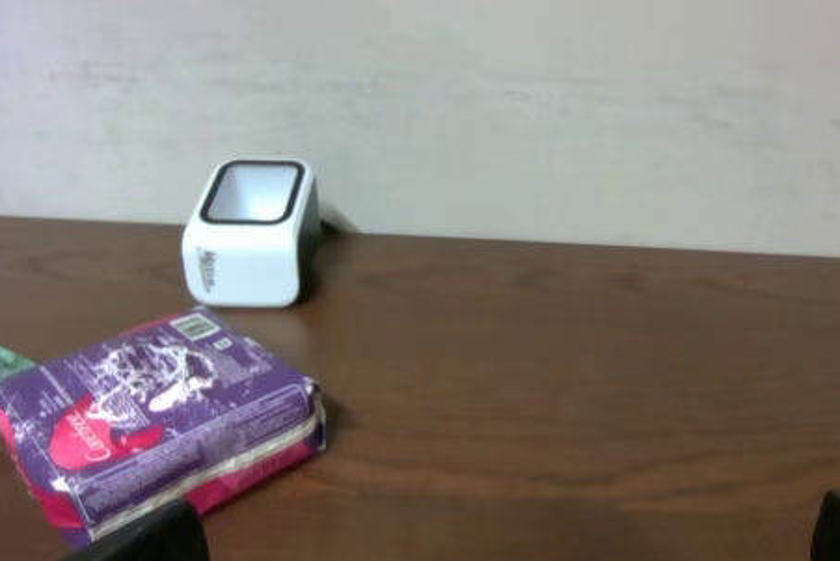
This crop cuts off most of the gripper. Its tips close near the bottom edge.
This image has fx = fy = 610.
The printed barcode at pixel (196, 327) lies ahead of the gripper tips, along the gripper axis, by 0.247 m.
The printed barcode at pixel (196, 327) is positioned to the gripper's left.
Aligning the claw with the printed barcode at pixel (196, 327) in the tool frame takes 0.178 m to the left and 0.071 m down.
